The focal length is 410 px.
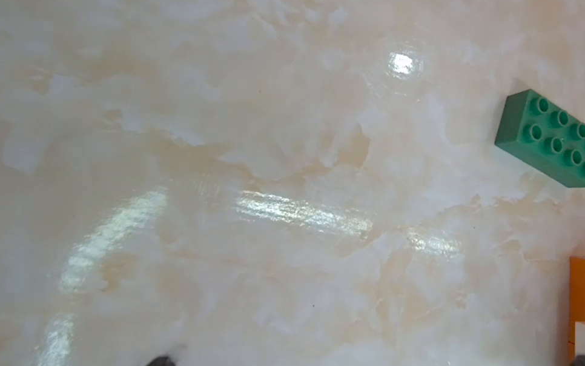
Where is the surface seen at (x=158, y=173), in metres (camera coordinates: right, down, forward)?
(-0.054, -0.005, 0.188)

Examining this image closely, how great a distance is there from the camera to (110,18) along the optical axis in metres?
0.19

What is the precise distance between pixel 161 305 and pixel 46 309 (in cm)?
3.9

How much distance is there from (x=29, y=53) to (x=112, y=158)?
49 mm

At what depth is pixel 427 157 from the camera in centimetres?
21.3

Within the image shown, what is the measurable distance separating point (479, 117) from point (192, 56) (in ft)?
0.51

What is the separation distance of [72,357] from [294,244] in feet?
0.30

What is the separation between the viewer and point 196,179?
0.627 feet

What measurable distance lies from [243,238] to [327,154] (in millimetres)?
53

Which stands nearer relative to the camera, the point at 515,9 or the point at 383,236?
the point at 383,236

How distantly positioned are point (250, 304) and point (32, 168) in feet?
0.32

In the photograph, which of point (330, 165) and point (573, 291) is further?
point (573, 291)

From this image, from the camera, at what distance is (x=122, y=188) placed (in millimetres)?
186

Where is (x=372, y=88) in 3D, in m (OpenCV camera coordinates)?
(0.043, -0.047, 0.208)

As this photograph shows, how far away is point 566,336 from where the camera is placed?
0.748 ft

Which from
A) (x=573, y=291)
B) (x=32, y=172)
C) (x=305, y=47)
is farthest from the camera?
(x=573, y=291)

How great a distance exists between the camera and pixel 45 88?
0.18 meters

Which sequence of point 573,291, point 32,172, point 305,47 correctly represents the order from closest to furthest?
point 32,172 → point 305,47 → point 573,291

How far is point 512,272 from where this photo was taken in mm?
221

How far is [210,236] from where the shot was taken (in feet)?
0.63

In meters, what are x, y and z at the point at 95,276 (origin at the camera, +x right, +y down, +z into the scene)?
(-0.074, 0.033, 0.183)

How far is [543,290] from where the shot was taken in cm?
22.5
